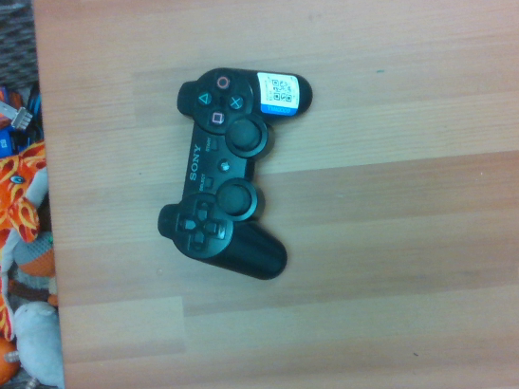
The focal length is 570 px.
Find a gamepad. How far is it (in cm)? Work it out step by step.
Pixel: (213, 228)
Edges: (218, 266), (249, 70)
Span in pixels = √((249 − 218)² + (266 − 70)²) = 198 px
Real span ≈ 13.9 cm
Depth = focal length × real span / span in pixels = 570 × 13.9 / 198 = 40.0 cm
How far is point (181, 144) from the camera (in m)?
0.441
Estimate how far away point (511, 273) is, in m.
0.431
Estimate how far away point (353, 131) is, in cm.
43.7
